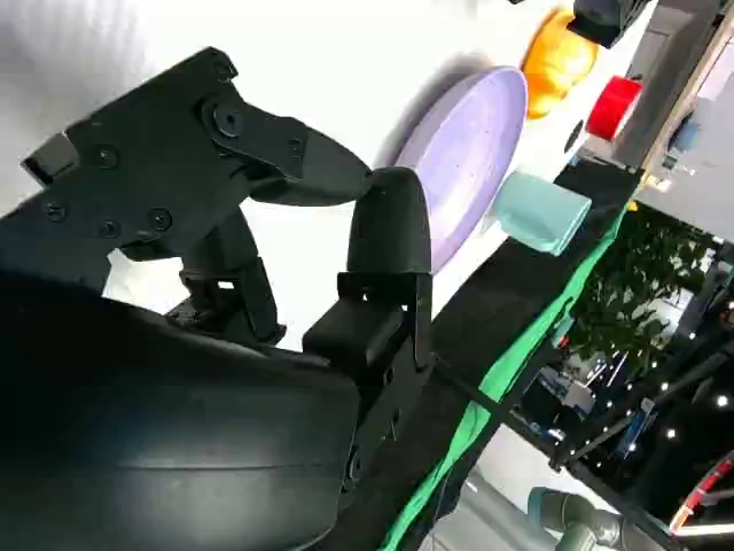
1. Depth reading at the spot at pixel x=382, y=152? I need it in inches. Roughly is fine. Just the number.
11
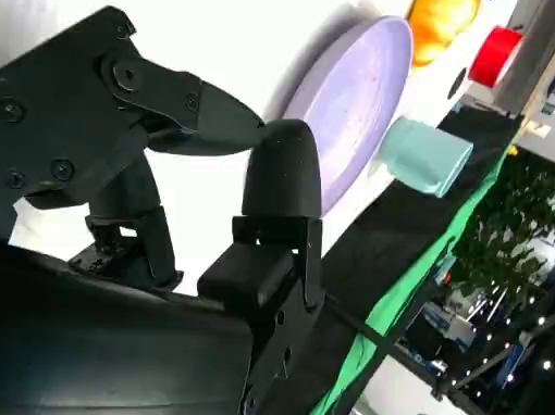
2. Depth reading at the spot at pixel x=56, y=246? I need it in inches. Roughly is fine. Just the number.
8
